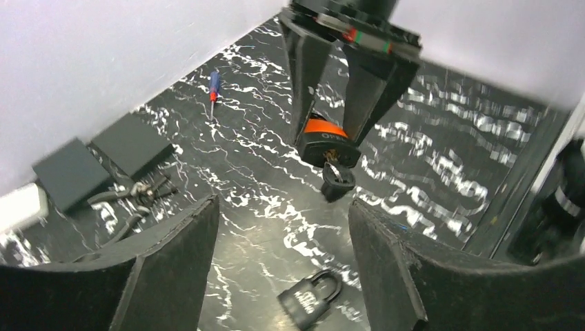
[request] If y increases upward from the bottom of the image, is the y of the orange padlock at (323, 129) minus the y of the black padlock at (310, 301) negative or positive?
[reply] Positive
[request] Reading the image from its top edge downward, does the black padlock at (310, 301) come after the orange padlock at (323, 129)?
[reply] Yes
